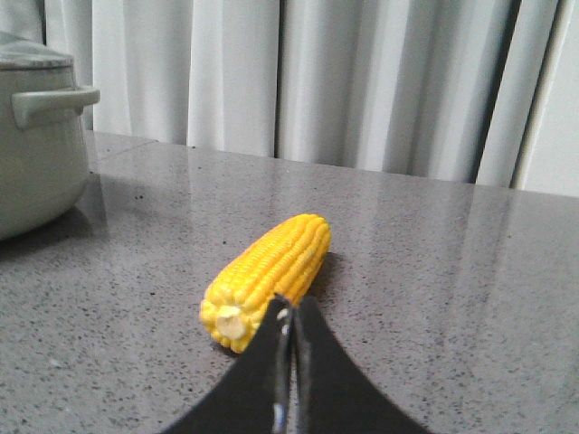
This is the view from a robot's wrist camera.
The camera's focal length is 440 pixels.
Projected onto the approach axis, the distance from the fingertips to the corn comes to 0.14 m.
